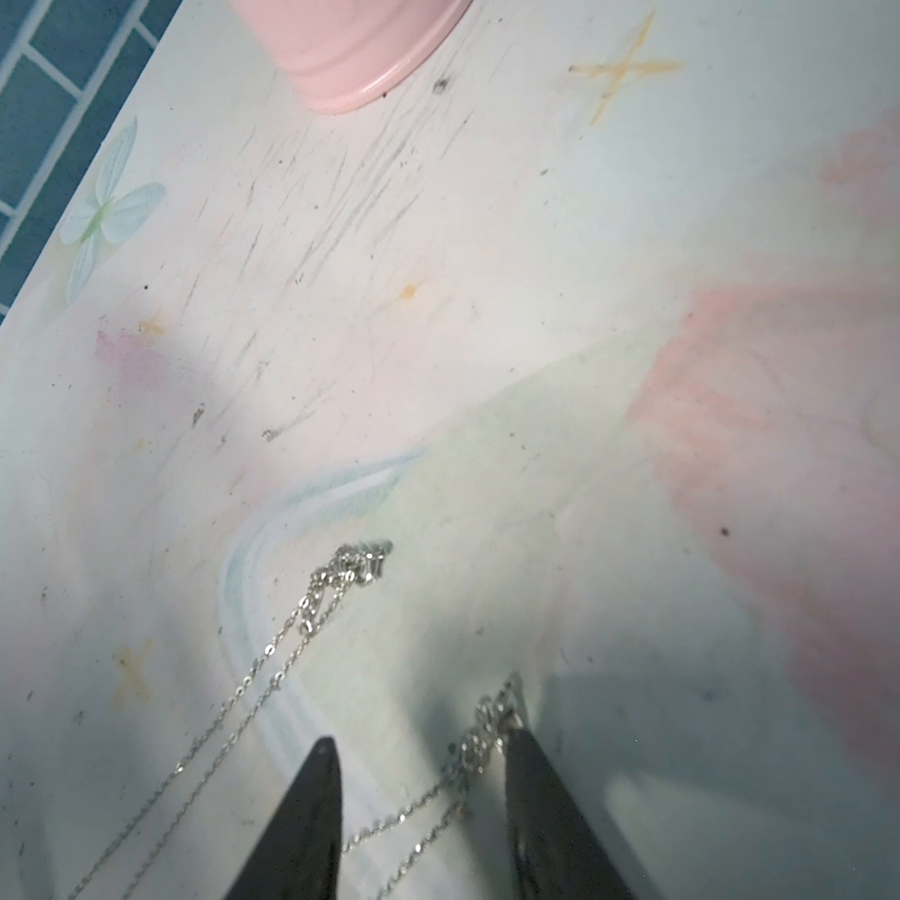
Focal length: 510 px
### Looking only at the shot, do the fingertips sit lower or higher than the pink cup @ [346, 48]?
Lower.

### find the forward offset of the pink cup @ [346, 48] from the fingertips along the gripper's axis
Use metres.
About 0.144 m.

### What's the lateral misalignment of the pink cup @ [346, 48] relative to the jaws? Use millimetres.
23 mm to the left.

